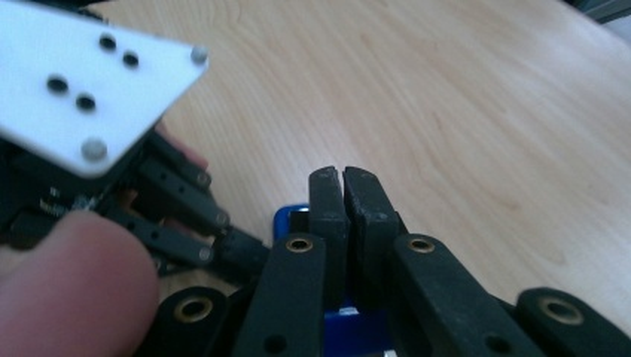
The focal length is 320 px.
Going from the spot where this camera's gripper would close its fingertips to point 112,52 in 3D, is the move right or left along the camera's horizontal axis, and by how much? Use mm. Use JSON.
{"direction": "left", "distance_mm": 69}

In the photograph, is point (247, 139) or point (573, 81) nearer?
point (247, 139)

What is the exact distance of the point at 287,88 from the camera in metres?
0.283

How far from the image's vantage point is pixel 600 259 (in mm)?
203

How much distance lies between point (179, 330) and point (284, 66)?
27.8 cm

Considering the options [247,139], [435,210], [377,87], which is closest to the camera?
[435,210]

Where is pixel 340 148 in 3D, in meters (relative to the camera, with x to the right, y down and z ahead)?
(0.020, -0.024, 0.248)

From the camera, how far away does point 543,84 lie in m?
0.291

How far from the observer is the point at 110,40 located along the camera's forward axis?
9.4 cm

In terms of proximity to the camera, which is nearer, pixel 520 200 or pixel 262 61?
pixel 520 200

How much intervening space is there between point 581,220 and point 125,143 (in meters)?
0.269

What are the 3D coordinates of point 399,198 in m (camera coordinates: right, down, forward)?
(0.059, 0.013, 0.225)

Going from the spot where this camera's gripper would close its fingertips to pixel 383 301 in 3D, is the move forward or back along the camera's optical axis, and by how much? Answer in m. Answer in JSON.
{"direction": "back", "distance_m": 0.033}

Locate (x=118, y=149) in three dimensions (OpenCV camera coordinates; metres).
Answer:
(-0.054, -0.008, 0.089)

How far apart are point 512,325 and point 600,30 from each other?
43.2 centimetres

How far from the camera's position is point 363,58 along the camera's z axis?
1.004ft

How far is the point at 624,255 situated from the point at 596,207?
3.4 centimetres

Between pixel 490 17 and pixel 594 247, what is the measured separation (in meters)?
0.262

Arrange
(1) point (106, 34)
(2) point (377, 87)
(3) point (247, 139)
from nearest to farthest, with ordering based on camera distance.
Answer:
(1) point (106, 34) → (3) point (247, 139) → (2) point (377, 87)

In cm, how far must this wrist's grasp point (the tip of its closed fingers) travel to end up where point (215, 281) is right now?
11.7

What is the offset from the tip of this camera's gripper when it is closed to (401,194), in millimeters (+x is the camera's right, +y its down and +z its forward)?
(52, 2, 114)

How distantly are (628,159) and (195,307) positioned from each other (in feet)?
1.065

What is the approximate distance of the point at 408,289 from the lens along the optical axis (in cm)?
6.1

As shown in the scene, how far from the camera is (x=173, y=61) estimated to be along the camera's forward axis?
0.107 meters

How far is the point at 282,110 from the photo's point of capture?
26.8 cm

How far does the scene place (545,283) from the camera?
19.4 cm

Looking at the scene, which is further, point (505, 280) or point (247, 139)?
point (247, 139)
